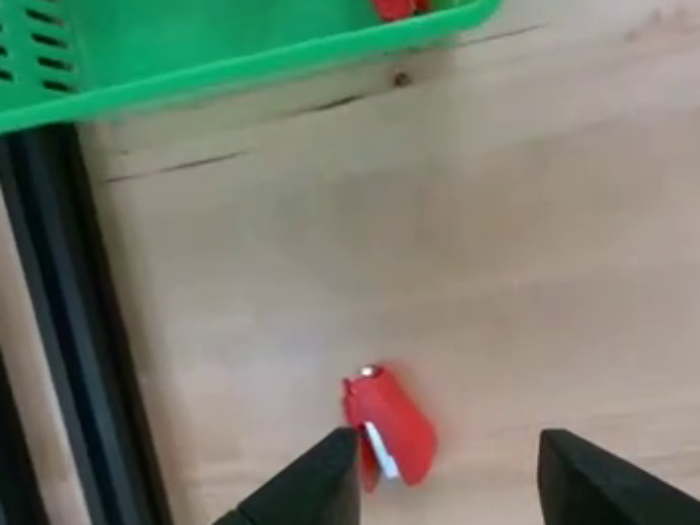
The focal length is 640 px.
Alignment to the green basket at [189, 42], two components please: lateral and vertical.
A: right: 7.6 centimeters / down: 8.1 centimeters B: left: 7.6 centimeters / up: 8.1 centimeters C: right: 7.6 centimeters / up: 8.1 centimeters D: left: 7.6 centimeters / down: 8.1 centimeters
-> B: left: 7.6 centimeters / up: 8.1 centimeters
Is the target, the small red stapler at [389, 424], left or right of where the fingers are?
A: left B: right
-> A: left
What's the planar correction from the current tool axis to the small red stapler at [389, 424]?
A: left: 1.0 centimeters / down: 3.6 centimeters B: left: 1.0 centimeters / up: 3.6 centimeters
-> A: left: 1.0 centimeters / down: 3.6 centimeters
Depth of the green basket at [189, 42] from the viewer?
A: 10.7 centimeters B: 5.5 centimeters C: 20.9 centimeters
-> C: 20.9 centimeters
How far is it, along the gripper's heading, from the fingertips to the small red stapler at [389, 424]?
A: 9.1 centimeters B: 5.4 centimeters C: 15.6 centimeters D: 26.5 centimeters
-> A: 9.1 centimeters
